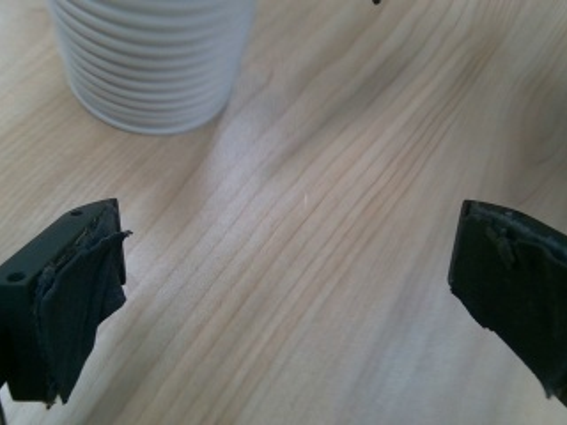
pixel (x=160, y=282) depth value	5.2 inches
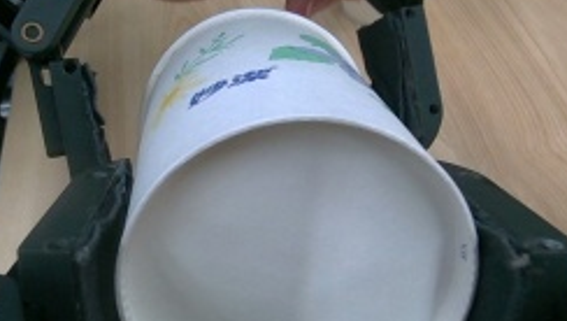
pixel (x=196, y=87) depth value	3.4 inches
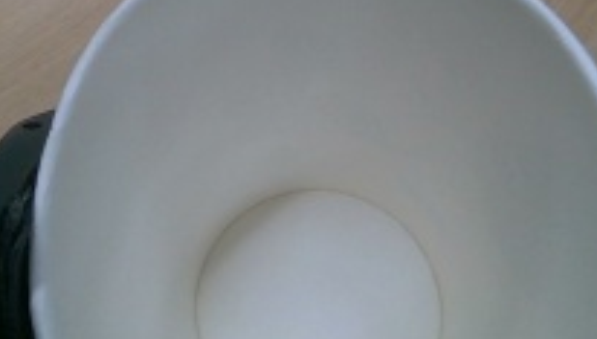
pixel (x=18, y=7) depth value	7.6 inches
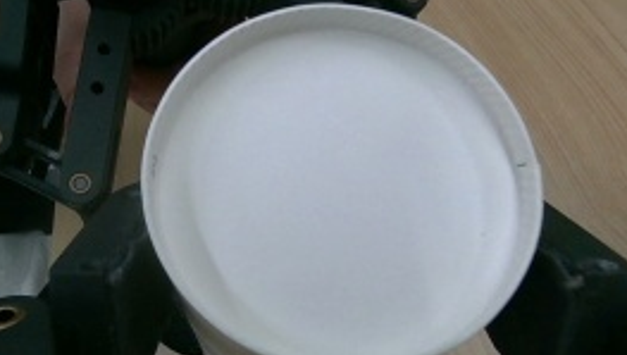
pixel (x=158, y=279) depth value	3.1 inches
